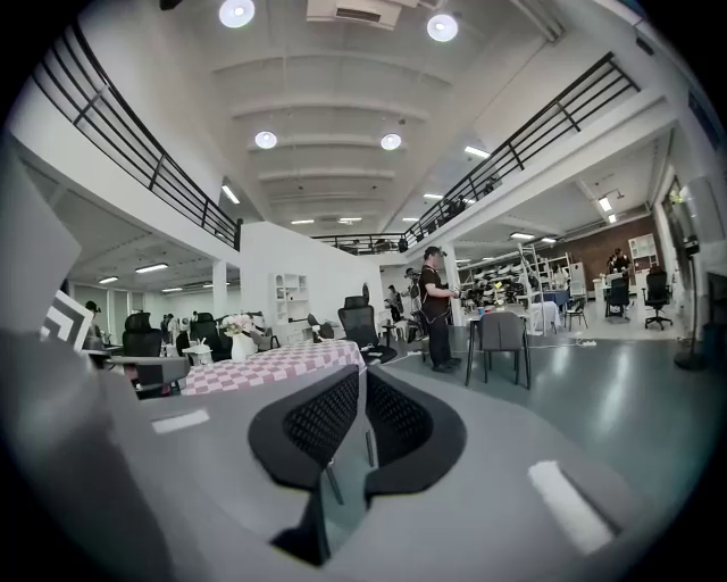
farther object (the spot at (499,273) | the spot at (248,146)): The spot at (248,146).
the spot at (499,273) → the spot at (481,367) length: 236cm.
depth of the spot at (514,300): 276cm.
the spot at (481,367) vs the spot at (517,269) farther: The spot at (517,269).
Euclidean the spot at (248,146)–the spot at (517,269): 778cm.
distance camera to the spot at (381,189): 640cm.
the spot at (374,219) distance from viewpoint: 716cm.
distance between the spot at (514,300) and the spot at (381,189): 601cm.
